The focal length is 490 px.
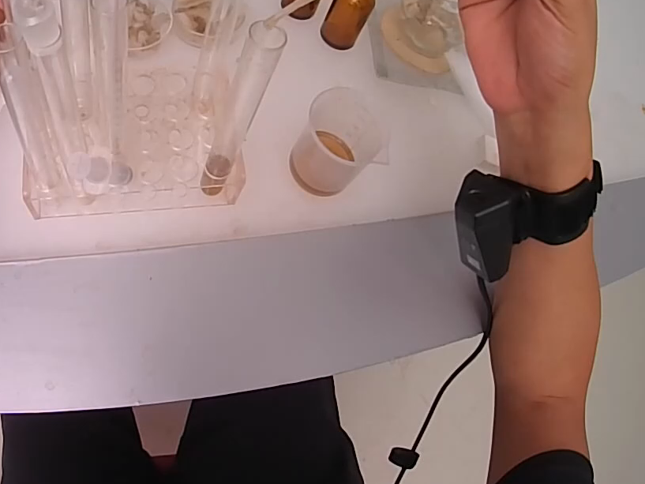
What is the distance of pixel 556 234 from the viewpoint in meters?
0.279

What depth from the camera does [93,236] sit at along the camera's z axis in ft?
0.971

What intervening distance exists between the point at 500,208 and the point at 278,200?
15.8 cm

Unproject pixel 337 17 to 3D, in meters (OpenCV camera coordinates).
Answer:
(0.020, -0.182, 0.375)

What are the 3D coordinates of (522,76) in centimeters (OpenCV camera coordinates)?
(10.7, -7.8, 22.4)

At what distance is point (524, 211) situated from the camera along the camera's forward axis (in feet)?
0.905

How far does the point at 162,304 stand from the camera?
0.986 feet

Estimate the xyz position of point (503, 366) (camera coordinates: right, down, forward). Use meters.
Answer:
(0.152, 0.101, 0.370)

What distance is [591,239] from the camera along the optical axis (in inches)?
11.63

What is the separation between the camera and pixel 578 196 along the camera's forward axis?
0.864 ft

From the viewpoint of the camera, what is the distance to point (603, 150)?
19.37 inches

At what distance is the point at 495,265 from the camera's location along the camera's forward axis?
0.958 feet

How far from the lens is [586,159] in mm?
250

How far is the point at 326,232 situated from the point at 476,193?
5.00 inches
